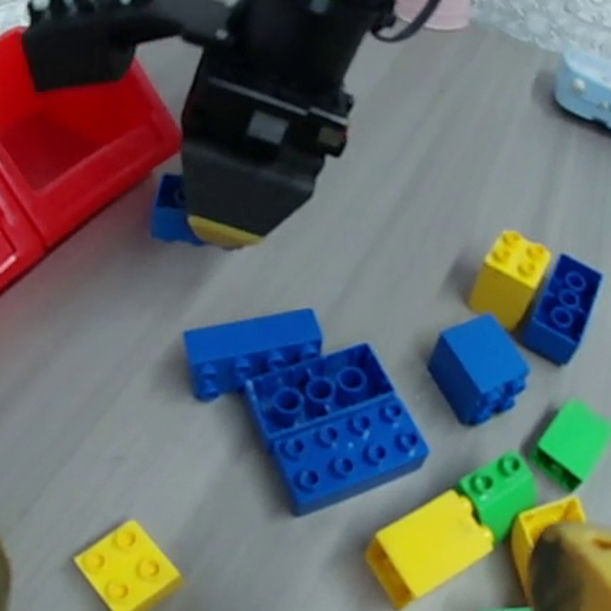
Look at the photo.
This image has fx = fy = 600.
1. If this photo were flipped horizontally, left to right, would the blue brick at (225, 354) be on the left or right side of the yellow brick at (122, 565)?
Left
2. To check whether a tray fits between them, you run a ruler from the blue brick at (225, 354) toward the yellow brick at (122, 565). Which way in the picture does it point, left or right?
Left
